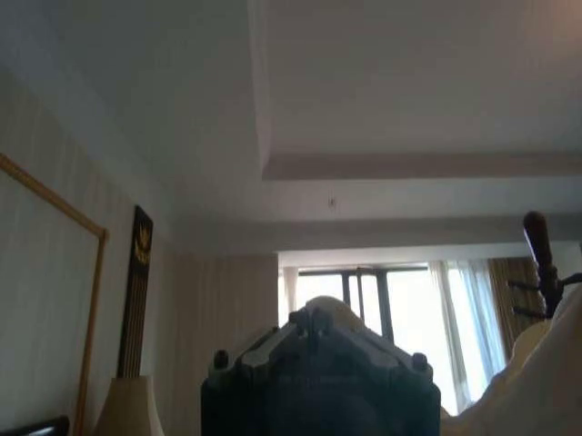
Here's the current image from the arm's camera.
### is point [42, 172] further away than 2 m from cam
Nope

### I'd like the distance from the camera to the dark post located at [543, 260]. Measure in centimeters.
The depth is 134.2 cm.

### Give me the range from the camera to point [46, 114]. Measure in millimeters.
Somewhere near 1443 mm.

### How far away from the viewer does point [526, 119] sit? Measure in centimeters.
Roughly 236.0 cm.

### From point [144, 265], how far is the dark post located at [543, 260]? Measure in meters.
Roughly 2.622 m in a straight line.

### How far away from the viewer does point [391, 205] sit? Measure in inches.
Its depth is about 128.3 in.

